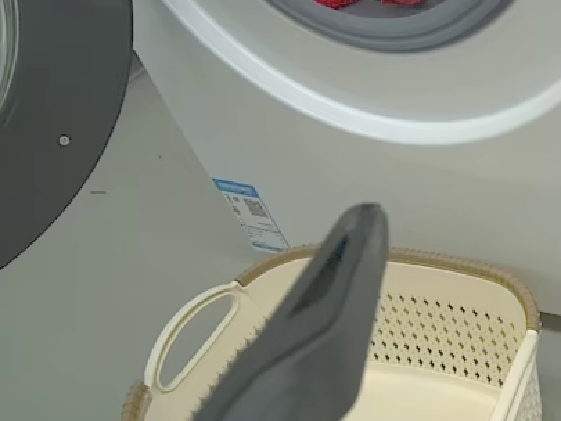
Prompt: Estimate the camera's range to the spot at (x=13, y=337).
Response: Looks like 0.925 meters.

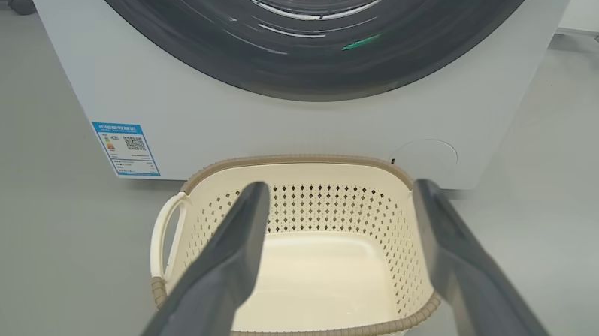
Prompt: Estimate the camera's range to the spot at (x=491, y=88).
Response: Looks like 0.429 meters.

